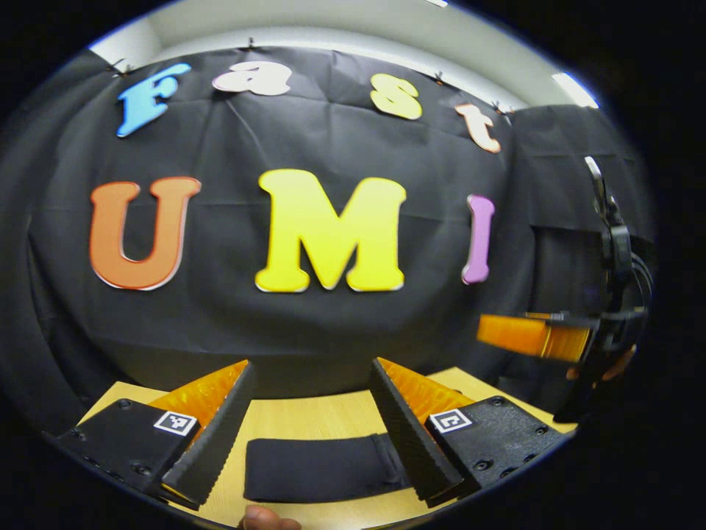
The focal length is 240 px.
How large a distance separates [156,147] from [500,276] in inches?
31.63

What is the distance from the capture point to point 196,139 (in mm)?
270

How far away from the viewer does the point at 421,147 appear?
0.385 metres

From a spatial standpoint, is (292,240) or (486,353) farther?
(486,353)

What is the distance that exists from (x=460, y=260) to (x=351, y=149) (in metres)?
0.319

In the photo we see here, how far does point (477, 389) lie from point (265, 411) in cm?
59.6

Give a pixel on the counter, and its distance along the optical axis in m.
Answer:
[303,416], 0.383 m

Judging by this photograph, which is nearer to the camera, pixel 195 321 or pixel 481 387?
pixel 195 321

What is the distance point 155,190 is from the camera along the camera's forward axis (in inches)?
9.69

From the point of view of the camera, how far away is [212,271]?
0.290 meters

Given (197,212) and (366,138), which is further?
(366,138)

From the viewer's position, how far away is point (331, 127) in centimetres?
33.6

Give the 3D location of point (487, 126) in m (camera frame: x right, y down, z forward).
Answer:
(0.382, -0.416, 0.451)

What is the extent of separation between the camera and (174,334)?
0.919ft

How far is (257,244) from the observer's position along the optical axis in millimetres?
312

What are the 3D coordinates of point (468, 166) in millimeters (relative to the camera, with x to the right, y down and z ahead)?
(266, -245, 441)

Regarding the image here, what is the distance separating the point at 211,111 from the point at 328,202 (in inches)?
11.78

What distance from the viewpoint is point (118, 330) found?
0.233 meters
